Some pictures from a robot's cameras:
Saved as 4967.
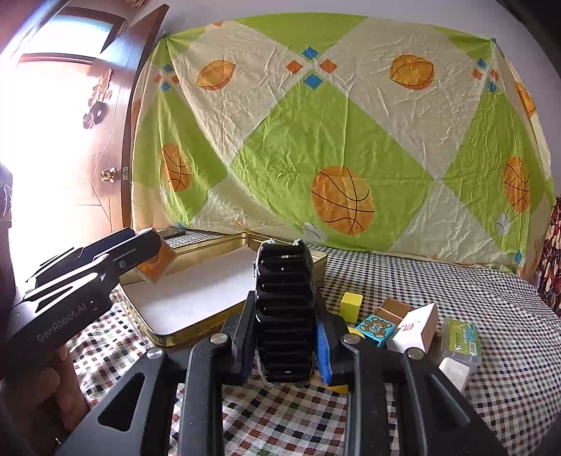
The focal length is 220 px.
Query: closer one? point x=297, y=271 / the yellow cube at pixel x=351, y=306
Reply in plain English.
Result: When point x=297, y=271 and the yellow cube at pixel x=351, y=306 are compared by distance to the camera, the closer is point x=297, y=271.
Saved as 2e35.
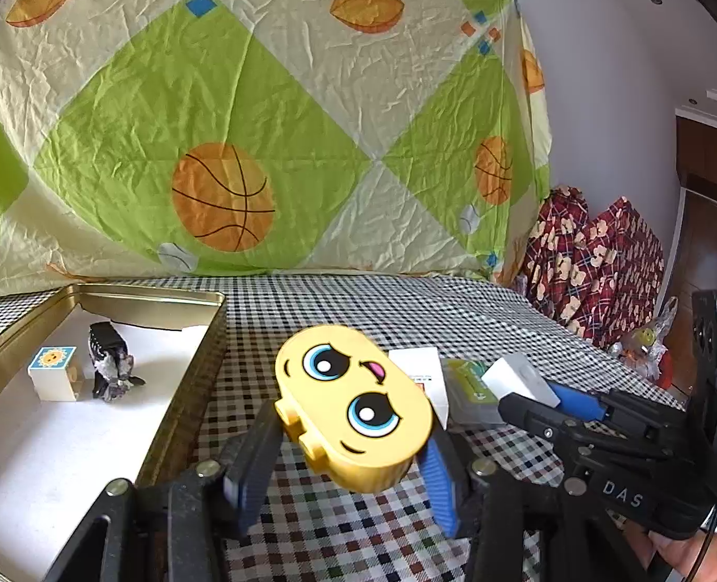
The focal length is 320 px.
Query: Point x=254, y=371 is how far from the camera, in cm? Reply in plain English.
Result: The camera sees point x=254, y=371 at a depth of 26.4 centimeters.
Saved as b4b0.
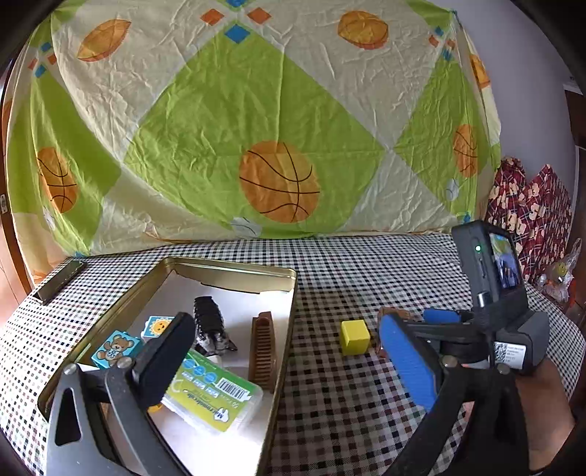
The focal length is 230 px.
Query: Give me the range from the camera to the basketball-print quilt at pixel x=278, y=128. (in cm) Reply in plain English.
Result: Relative to the camera, the basketball-print quilt at pixel x=278, y=128 sits at a depth of 36.0 centimeters.
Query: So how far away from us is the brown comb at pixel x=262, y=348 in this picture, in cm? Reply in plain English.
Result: From the viewpoint of this photo, the brown comb at pixel x=262, y=348 is 20.6 centimeters away.
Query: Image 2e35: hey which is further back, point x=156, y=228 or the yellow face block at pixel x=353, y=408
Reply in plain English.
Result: Comparing point x=156, y=228 with the yellow face block at pixel x=353, y=408, the object at greater depth is point x=156, y=228.
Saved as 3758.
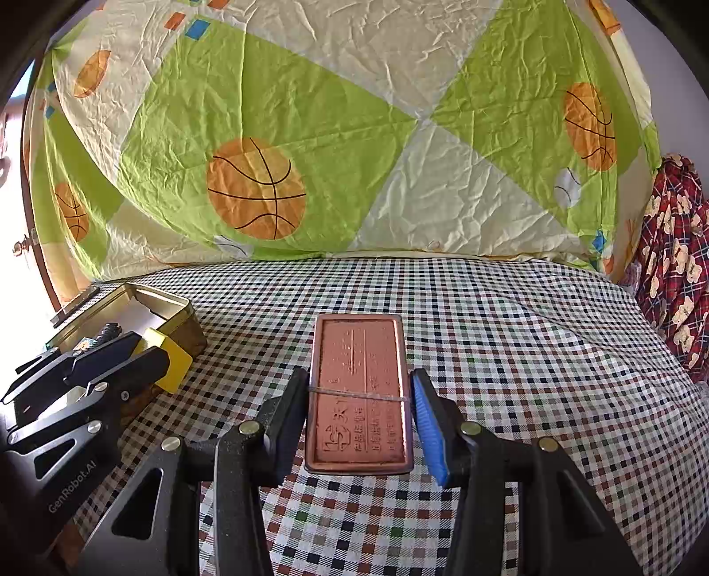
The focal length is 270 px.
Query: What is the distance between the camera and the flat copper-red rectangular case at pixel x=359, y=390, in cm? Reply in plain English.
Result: In this image, the depth of the flat copper-red rectangular case at pixel x=359, y=390 is roughly 10.8 centimeters.
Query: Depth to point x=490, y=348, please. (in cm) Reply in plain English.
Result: From the viewpoint of this photo, point x=490, y=348 is 23.6 centimeters away.
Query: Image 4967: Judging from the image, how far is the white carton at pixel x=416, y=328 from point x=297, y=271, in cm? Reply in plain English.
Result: From the white carton at pixel x=416, y=328 to point x=297, y=271 it is 16.0 centimeters.
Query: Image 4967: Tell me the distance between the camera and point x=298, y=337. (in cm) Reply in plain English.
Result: The distance between the lens and point x=298, y=337 is 9.2 centimeters.
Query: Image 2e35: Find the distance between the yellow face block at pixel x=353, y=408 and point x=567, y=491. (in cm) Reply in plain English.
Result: The segment joining the yellow face block at pixel x=353, y=408 and point x=567, y=491 has a length of 7.0 centimeters.
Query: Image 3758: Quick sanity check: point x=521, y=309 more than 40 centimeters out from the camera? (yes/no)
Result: No.
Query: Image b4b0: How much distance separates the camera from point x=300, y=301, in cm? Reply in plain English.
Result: The camera sees point x=300, y=301 at a depth of 30.6 centimeters.
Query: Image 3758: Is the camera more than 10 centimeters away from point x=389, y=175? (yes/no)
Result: Yes.
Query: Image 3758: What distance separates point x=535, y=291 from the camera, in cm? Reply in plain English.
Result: The range from the camera to point x=535, y=291 is 30.5 centimeters.
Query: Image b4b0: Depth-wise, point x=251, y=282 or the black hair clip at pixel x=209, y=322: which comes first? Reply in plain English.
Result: Comparing point x=251, y=282 with the black hair clip at pixel x=209, y=322, the nearer to the camera is the black hair clip at pixel x=209, y=322.
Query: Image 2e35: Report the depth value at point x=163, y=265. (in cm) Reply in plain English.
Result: In camera coordinates, point x=163, y=265 has a depth of 42.0 centimeters.
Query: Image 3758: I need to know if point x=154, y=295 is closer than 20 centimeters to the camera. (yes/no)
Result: No.
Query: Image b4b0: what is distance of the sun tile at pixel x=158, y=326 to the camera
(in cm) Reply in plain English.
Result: Along the camera's viewing axis, the sun tile at pixel x=158, y=326 is 19.6 centimeters out.
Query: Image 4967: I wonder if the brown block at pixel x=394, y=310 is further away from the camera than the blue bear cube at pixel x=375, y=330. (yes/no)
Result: Yes.
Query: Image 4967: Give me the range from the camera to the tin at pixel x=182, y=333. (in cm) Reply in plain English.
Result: The z-distance from the camera to the tin at pixel x=182, y=333 is 14.3 centimeters.
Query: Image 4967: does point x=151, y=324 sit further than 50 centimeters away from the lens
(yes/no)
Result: No.
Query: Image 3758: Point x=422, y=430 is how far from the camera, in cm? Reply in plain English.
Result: The scene depth at point x=422, y=430 is 9.3 centimeters.
